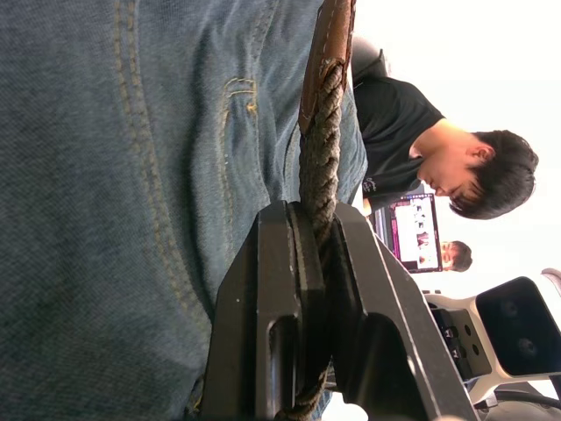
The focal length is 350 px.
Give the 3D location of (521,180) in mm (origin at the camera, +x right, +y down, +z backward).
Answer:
(610, -75, -852)

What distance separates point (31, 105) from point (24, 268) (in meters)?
0.04

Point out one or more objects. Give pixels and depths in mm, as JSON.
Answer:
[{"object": "person", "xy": [438, 158], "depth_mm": 953}]

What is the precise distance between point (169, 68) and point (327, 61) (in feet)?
0.26

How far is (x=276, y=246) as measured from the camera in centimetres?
6.8

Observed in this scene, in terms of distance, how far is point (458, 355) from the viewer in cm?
18.7

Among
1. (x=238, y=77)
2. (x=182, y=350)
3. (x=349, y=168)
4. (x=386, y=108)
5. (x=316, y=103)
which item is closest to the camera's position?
(x=316, y=103)

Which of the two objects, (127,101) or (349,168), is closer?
(127,101)

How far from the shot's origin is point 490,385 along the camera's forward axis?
18.2 centimetres

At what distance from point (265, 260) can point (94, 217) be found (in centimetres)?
5.6

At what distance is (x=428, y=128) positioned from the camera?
3.172ft

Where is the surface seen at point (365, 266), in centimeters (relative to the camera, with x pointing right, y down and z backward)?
(1.6, 1.0, -6.4)

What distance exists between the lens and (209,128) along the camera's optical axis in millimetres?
150

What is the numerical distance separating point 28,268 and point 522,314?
8.21 inches

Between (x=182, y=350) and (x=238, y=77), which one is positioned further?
(x=238, y=77)

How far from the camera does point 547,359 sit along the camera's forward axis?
6.45 inches

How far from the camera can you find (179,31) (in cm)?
13.6

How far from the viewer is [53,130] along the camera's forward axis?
88mm
